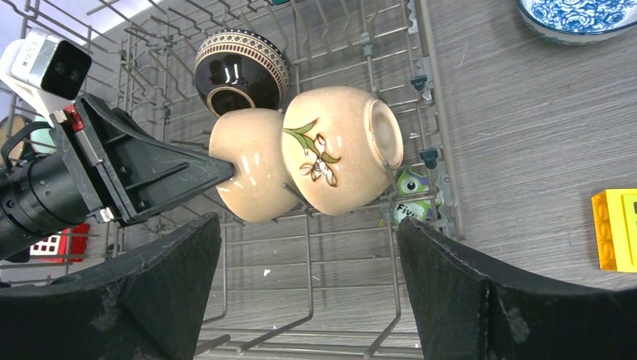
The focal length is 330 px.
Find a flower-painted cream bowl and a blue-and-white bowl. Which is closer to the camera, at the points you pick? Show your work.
Flower-painted cream bowl: pixel (341, 131), depth: about 24.1 cm
Blue-and-white bowl: pixel (569, 22), depth: about 31.0 cm
Depths: 24.1 < 31.0
Closer: flower-painted cream bowl
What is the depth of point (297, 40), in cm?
44.4
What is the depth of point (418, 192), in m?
0.324
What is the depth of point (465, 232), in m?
0.317
